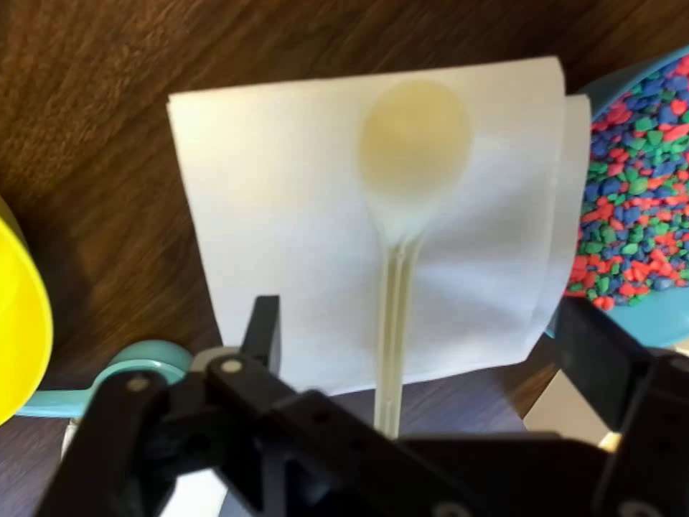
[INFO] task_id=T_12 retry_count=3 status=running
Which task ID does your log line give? Task ID T_12
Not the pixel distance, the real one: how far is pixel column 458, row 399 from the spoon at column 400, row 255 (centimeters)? I get 27.0cm.
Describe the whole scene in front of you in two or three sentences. A pale, translucent plastic spoon lies on a folded white napkin on a dark wooden surface. To the right is a blue container full of small red, green and blue pieces, and to the left are part of a yellow object and a teal item with a rounded end and a handle. My black gripper is visible along the bottom.
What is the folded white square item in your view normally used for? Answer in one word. Wiping
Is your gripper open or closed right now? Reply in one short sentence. My gripper is open.
